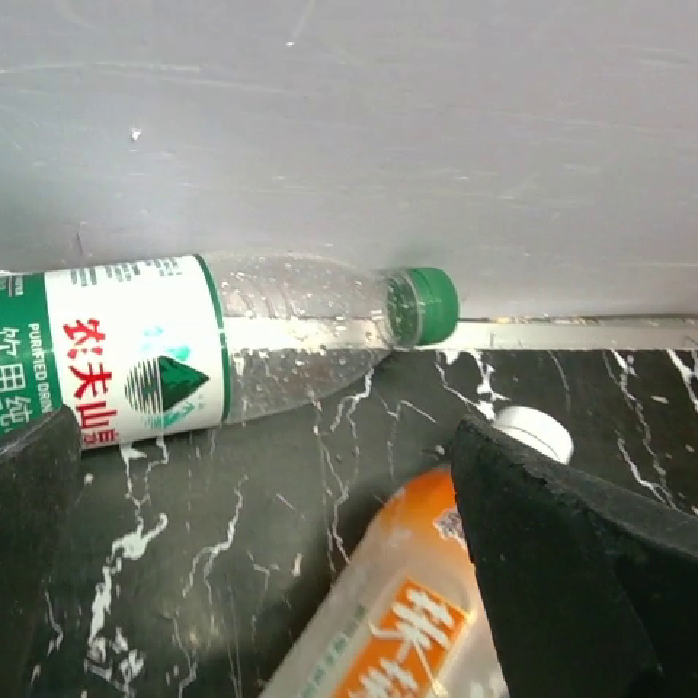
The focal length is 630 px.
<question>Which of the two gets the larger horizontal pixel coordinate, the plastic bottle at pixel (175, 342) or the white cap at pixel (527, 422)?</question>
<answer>The white cap.</answer>
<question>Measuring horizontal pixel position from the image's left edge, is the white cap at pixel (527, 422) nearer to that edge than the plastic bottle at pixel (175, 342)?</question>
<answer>No.</answer>
